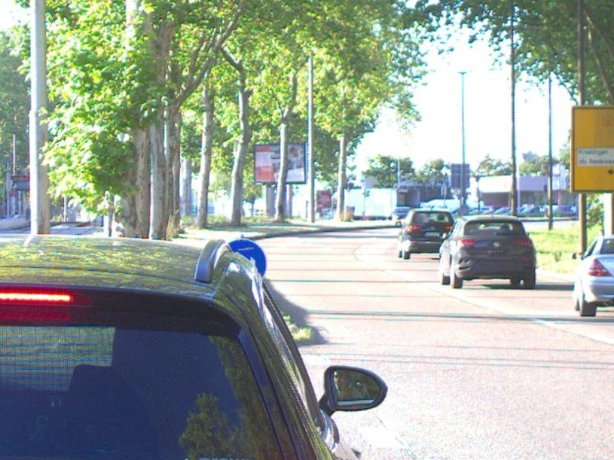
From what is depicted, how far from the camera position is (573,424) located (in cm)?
1880

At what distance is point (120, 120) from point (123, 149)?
461 mm

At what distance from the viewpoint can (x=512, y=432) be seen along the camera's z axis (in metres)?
18.1

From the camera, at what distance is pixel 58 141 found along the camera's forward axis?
4270 cm

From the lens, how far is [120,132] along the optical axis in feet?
134

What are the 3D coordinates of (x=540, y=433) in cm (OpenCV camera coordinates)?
(163, 141, 1807)

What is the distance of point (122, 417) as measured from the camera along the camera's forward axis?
482 centimetres

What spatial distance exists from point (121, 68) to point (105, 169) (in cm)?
180

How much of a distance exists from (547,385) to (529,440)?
564cm

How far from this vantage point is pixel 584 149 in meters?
67.8

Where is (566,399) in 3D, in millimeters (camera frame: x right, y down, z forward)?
(2121, 1377, 21200)

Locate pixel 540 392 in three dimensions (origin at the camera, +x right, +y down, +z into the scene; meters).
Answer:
(2.00, 1.39, 22.26)

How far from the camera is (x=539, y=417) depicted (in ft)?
63.8

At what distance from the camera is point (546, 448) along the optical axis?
1679cm

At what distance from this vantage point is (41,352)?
197 inches
